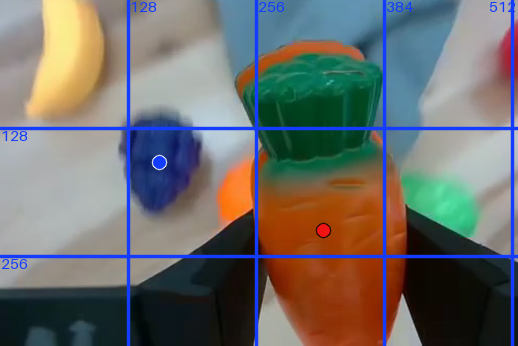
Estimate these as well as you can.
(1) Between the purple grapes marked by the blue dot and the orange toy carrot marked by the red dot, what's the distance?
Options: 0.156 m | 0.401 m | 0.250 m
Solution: 0.156 m
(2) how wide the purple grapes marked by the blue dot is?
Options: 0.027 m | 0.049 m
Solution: 0.049 m
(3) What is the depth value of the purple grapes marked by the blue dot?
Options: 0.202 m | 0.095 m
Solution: 0.202 m
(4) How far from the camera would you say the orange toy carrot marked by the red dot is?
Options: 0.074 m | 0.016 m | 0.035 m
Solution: 0.074 m
